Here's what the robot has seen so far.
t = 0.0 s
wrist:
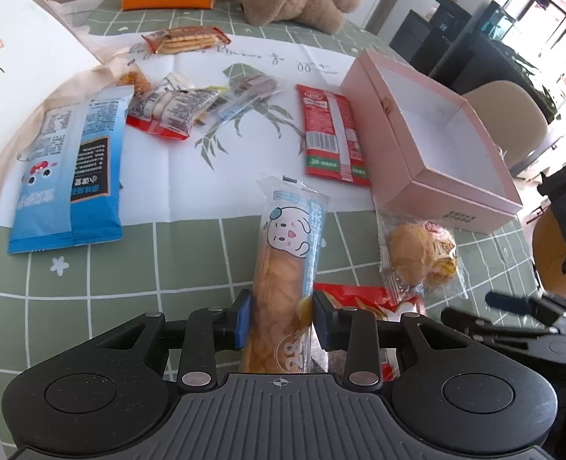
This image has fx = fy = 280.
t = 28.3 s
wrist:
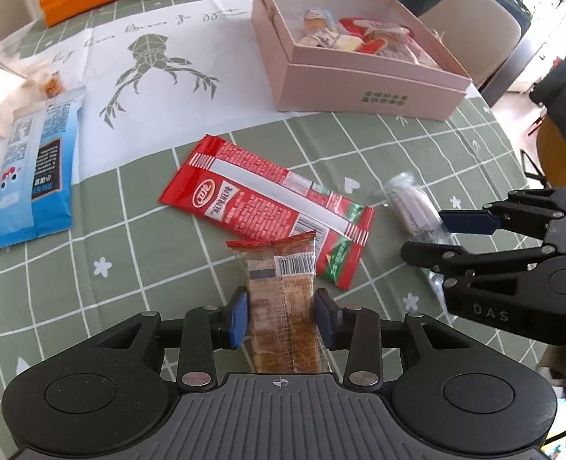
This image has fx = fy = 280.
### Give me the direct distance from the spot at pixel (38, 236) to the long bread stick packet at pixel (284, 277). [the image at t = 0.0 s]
Approximately 16.3 centimeters.

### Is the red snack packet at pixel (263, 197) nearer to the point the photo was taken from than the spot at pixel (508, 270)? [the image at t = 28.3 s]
no

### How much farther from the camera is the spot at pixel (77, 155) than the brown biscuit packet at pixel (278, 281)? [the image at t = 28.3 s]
Depth difference is 4.4 centimeters.

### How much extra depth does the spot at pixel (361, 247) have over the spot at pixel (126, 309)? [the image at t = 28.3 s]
Approximately 3.7 centimeters.

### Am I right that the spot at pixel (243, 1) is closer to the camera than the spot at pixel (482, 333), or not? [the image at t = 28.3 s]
no

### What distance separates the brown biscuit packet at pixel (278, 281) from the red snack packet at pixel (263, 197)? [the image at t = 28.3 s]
Approximately 6.7 centimeters.

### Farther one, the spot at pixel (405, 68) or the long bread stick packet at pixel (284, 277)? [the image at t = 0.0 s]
The spot at pixel (405, 68) is the farther one.

